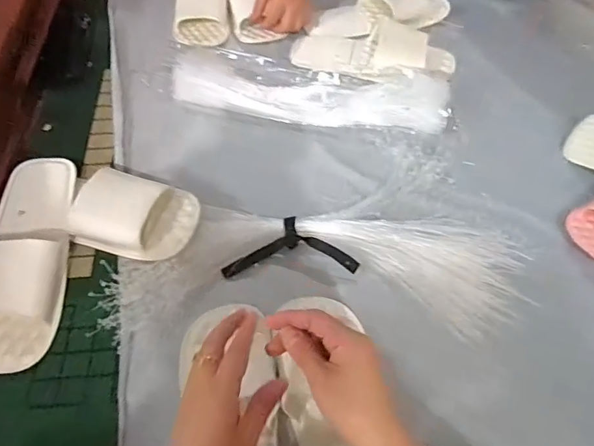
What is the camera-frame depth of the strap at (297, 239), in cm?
55.1
